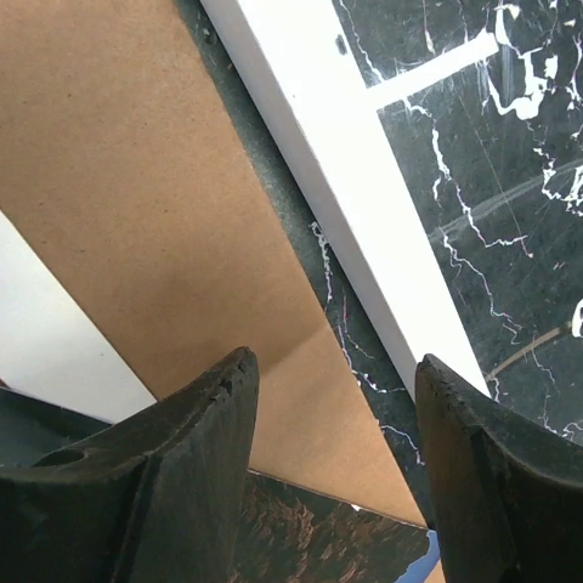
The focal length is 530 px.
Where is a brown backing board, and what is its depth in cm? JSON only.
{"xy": [61, 90], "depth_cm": 11.6}
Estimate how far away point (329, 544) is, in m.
0.208
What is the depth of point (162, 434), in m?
0.086
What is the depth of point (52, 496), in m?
0.044
